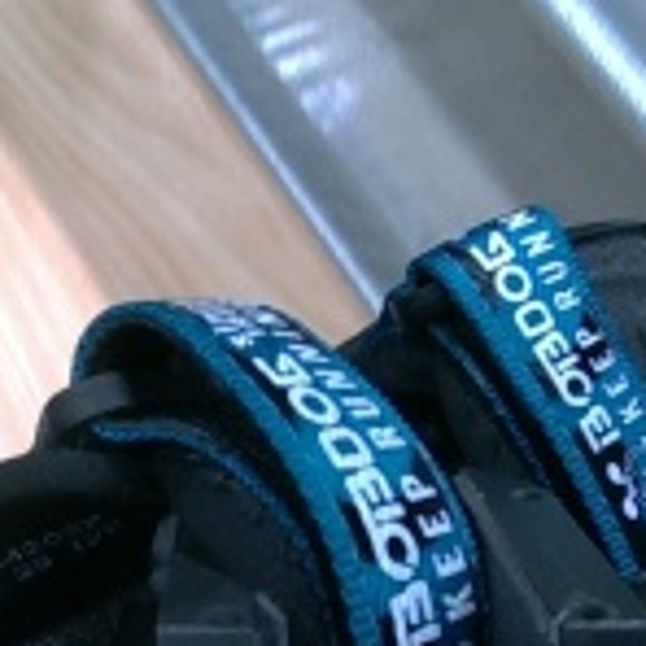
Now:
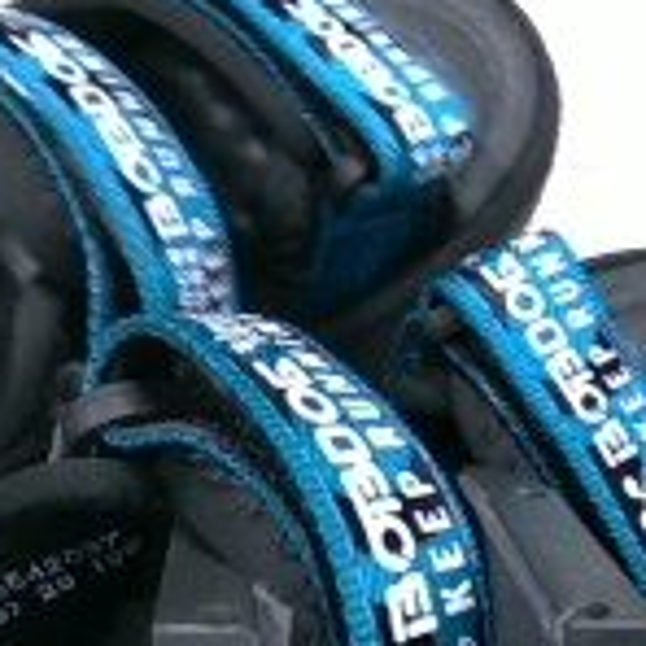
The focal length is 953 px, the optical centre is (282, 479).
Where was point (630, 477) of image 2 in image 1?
moved
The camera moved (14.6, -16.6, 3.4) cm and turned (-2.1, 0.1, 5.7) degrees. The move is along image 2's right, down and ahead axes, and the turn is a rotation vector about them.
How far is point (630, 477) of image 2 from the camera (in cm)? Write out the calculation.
Same point in image 1: it moved, so can't triangulate
Depth by eye ~ 9.5 cm
